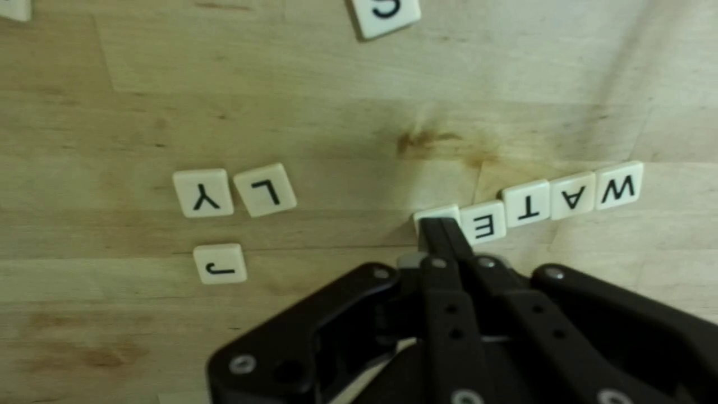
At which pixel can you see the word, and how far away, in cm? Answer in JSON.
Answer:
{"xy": [527, 202], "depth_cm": 17.0}

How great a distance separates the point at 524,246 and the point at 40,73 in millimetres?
194

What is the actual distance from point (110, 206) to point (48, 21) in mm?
65

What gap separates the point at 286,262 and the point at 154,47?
0.314ft

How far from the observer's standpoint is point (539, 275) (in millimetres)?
120

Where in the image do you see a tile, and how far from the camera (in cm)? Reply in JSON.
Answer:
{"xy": [571, 196], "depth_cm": 17.0}

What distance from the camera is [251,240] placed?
17.2 cm

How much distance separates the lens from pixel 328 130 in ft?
0.488

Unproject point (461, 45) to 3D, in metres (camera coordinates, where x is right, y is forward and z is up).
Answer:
(0.033, 0.136, 0.053)

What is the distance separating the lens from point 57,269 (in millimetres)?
171

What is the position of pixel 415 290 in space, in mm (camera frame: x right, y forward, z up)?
(16, 122, -26)

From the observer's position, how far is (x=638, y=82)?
149 mm

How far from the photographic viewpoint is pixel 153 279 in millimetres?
178

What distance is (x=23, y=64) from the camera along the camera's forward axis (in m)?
0.128

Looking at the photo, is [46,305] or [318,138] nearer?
[318,138]

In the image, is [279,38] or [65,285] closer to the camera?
[279,38]

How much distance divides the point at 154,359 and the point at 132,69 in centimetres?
14.6

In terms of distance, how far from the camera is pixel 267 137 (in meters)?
0.148

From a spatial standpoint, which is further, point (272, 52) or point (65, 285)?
point (65, 285)
